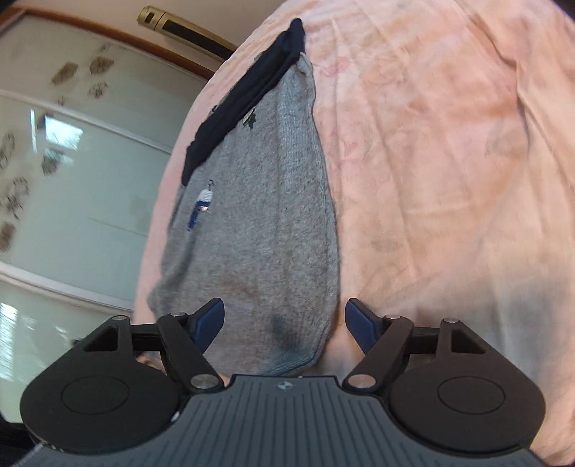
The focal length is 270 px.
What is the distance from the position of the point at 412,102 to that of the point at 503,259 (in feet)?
0.371

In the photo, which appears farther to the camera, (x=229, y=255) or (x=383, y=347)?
(x=229, y=255)

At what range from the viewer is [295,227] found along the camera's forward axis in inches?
7.34

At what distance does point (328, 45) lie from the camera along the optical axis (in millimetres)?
264

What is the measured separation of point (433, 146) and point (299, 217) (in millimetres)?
101

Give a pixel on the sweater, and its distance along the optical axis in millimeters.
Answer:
(265, 215), 233 millimeters

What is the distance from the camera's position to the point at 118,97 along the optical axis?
3.305ft

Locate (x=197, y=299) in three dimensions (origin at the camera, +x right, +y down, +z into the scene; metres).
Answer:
(-0.096, 0.063, 0.276)

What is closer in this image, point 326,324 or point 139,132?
point 326,324

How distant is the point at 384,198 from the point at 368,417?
12.0cm

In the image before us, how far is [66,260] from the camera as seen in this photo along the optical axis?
0.708 m

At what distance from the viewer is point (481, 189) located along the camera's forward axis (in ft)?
0.317

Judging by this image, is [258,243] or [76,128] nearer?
[258,243]

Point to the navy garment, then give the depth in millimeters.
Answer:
[248,89], 364 millimeters

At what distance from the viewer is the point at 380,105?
0.163m

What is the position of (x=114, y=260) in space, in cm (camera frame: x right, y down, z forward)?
(-62.7, 6.7, 83.6)

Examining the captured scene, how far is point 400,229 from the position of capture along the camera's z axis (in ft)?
0.420

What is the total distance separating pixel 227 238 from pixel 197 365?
216mm

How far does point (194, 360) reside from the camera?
2.57 inches
